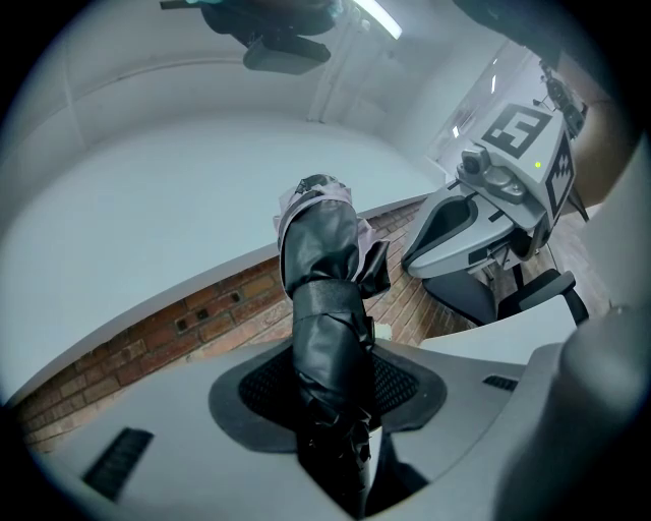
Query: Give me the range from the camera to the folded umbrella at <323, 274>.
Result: 3.9 inches.
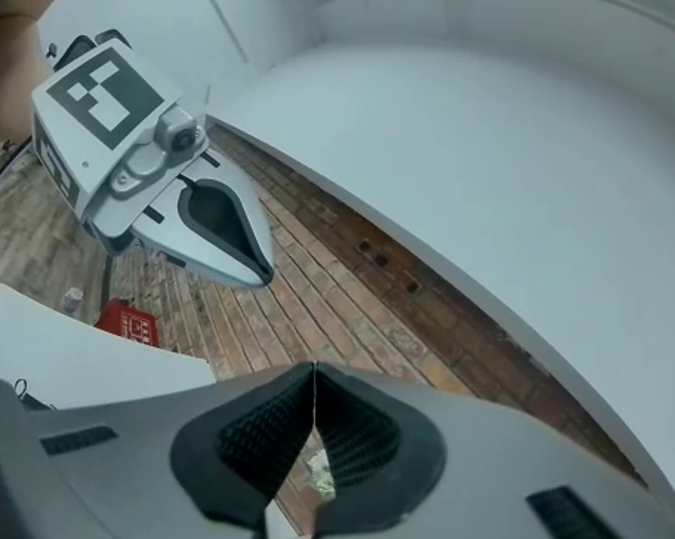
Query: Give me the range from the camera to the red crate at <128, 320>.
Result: 25.2 inches.
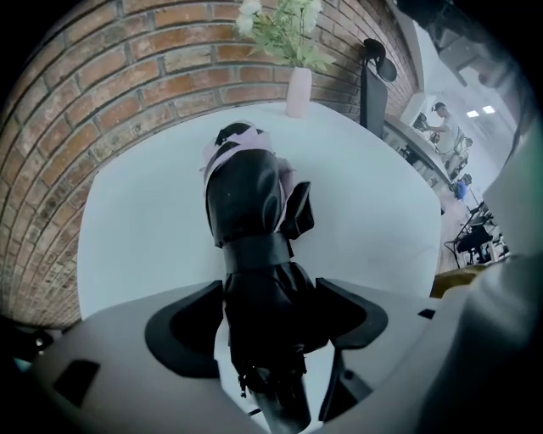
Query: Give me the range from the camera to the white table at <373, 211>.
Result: 6.3 inches.
